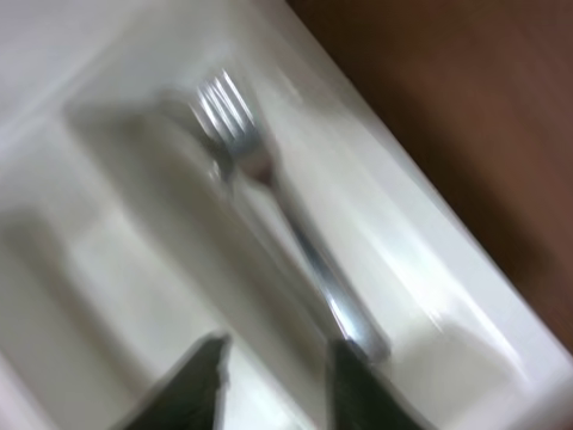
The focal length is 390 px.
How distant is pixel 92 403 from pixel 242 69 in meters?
0.210

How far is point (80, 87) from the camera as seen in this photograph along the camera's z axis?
0.744 ft

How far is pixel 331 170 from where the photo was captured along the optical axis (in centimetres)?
21.7

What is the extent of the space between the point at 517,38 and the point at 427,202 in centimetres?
12.8

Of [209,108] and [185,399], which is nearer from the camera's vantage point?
[185,399]

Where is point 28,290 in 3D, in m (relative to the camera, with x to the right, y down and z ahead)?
(-0.154, 0.045, 0.223)

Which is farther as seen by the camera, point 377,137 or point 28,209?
point 28,209

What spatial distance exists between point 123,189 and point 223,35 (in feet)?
0.352

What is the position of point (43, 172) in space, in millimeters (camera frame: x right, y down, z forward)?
(-147, -26, 227)

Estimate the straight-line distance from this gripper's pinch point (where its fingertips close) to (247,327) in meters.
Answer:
0.134

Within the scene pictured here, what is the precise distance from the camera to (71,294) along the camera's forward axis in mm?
228

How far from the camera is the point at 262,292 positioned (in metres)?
0.224

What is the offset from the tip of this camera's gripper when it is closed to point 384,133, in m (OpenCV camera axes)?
(0.048, -0.071, 0.082)

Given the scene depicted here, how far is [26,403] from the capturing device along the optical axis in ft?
0.610

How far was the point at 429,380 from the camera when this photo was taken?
8.42 inches

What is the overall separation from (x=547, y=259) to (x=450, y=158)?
0.258 feet

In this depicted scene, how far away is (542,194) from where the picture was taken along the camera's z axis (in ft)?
0.732

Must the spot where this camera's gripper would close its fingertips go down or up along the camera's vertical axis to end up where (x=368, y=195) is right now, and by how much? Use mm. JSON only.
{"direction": "up", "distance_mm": 44}

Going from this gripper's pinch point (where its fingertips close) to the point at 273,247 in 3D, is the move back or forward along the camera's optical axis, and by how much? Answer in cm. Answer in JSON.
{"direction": "forward", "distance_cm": 12.9}

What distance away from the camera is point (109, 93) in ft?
0.741

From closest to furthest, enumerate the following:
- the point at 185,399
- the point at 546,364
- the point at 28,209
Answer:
1. the point at 185,399
2. the point at 546,364
3. the point at 28,209

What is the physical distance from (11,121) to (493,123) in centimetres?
28.6

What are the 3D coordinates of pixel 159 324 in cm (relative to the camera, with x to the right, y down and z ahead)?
(-7.6, 6.5, 22.7)

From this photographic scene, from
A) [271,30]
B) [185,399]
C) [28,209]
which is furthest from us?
[28,209]

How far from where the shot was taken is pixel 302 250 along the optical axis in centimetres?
22.4

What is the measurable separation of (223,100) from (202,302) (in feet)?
0.392
